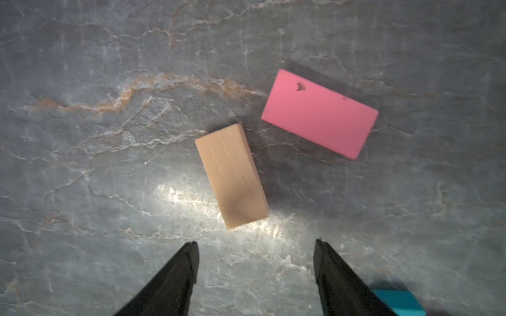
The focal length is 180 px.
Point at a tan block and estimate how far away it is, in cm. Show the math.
Position in the image: (231, 175)
Opposite edges: (217, 130), (249, 222)
Span in the image = √((249 − 217)² + (222 − 130)²) = 97 px
Physical span ≈ 5.9 cm
Depth = focal length × physical span / span in the image = 180 × 5.9 / 97 = 10.9 cm
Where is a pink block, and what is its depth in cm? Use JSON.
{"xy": [320, 113], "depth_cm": 10.1}
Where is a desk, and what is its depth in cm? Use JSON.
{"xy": [82, 164], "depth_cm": 13.5}
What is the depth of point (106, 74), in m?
0.123
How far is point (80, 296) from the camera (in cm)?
15.5
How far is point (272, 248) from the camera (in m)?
0.133
